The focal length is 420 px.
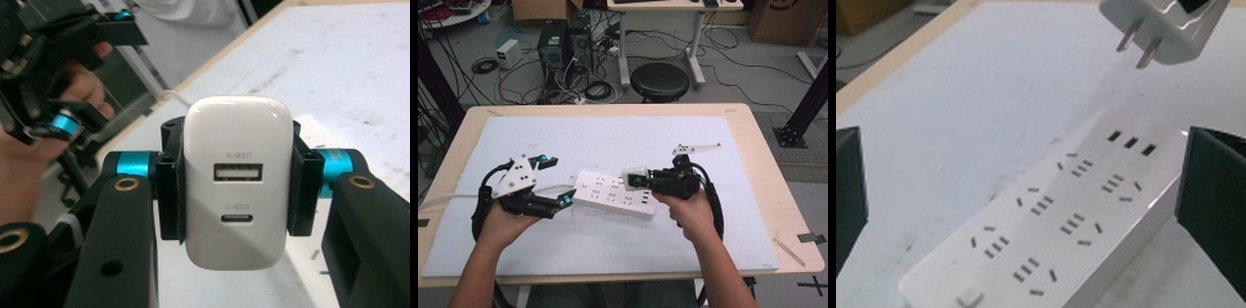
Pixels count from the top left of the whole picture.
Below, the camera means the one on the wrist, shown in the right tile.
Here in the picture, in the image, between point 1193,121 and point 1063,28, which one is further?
point 1063,28

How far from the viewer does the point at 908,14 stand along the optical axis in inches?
103.58

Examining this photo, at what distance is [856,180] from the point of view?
0.092m

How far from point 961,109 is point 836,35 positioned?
2545mm

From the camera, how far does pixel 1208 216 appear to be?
9.9 centimetres

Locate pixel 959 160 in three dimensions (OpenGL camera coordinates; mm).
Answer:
(-73, -6, -369)

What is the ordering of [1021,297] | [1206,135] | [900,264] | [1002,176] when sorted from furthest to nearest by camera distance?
[1002,176]
[900,264]
[1021,297]
[1206,135]

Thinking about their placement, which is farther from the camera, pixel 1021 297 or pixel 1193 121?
pixel 1193 121

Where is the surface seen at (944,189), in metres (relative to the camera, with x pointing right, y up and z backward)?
(-0.081, -0.030, -0.344)

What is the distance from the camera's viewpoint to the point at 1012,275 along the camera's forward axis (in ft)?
0.791

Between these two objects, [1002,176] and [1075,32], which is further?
[1075,32]

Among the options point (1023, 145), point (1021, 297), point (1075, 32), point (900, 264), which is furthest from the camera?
point (1075, 32)

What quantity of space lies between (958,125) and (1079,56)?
0.538 feet

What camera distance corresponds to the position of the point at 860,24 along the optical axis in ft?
8.330

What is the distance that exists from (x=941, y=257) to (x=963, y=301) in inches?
1.45

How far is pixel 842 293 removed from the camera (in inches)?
10.97

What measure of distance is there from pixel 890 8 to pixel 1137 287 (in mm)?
2875

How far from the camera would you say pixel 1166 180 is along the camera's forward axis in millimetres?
282

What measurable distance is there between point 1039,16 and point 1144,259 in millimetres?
400

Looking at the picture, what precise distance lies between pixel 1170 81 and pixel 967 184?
217 millimetres

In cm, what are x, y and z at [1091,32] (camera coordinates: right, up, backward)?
(5.9, 14.9, -51.9)

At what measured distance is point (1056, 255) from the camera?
0.248 m

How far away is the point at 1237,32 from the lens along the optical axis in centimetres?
46.7
